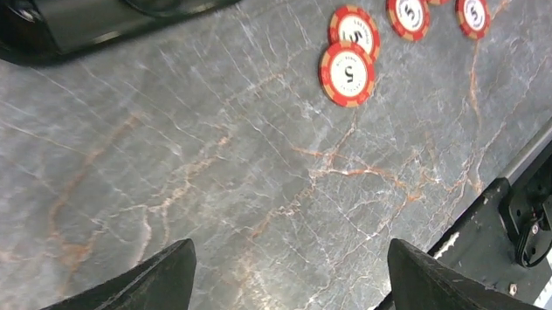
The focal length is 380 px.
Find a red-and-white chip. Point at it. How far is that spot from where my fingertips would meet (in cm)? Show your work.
Where the fingertips would meet: pixel (290, 250), depth ≈ 14.9 cm
Red-and-white chip: pixel (348, 65), depth ≈ 23.1 cm
Ahead = object depth - fingertip depth = 23.1 - 14.9 = 8.2 cm
Right of the fingertips ≈ 3.4 cm
Down from the fingertips ≈ -10.2 cm
Straight-line distance = √(ahead² + right² + down²) = √(8.2² + 3.4² + (-10.2)²) = 13.5 cm
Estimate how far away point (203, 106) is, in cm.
19.2
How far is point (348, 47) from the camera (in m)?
0.23
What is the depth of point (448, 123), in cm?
28.5
